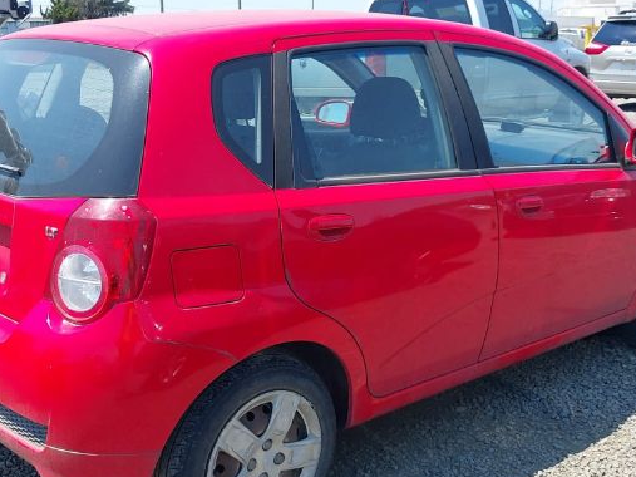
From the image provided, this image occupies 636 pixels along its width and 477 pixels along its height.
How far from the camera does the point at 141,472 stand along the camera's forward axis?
247cm

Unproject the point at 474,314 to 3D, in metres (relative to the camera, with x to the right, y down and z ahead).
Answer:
(0.63, 0.31, 3.33)

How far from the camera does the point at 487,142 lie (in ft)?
11.2

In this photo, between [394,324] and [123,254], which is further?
[394,324]

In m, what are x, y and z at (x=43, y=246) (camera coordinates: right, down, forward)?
(-0.82, 0.02, 2.45)

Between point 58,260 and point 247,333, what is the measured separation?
604mm

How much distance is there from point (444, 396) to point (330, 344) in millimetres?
1394

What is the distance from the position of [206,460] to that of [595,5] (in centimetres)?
4857

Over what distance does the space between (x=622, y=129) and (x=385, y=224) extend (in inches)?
69.0

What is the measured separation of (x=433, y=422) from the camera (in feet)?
12.3

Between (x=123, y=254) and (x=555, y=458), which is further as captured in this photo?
(x=555, y=458)

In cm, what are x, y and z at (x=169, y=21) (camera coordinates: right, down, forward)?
(-52, -75, 291)

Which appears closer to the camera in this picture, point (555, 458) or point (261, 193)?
point (261, 193)

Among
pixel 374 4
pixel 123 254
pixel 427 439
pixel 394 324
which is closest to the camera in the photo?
pixel 123 254

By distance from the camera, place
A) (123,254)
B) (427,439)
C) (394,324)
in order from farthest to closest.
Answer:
(427,439) → (394,324) → (123,254)

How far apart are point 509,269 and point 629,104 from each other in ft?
49.0

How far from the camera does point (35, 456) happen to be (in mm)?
2468

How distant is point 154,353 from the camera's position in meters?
2.35

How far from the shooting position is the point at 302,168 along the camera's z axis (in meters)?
2.77

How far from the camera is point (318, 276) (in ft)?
8.94

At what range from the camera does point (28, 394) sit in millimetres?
2428

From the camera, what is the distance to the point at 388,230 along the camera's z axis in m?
2.93

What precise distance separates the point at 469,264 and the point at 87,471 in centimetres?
163
